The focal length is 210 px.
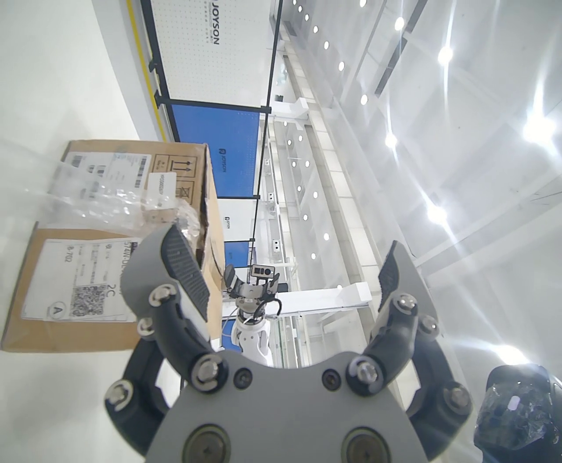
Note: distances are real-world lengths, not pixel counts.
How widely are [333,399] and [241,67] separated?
8.054ft

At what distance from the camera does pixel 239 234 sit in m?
4.13

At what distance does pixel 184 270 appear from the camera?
95mm

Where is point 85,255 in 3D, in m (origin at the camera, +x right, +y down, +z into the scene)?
(-0.192, 0.023, 0.189)

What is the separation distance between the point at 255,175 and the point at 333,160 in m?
4.46

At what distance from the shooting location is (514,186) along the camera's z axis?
10.125 ft

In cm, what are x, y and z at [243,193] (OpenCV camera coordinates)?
(-67.4, -58.1, 323.2)

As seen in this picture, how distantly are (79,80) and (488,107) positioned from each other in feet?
17.00

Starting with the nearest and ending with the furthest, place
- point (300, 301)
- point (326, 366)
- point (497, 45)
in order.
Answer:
point (326, 366) → point (497, 45) → point (300, 301)

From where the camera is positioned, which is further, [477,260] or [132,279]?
[477,260]

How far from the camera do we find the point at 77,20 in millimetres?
222

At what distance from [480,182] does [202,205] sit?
16.057ft

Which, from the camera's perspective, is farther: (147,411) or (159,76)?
(159,76)

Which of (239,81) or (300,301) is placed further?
(300,301)

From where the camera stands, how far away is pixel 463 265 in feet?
12.63

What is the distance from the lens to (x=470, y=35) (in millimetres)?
3306

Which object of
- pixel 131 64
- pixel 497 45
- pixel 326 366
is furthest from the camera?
pixel 497 45

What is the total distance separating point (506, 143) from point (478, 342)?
3482mm

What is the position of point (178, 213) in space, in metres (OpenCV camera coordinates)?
(-0.118, -0.019, 0.223)

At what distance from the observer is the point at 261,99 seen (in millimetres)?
2139

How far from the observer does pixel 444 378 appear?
64 millimetres

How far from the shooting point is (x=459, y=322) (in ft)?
12.68

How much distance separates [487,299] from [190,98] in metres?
5.35
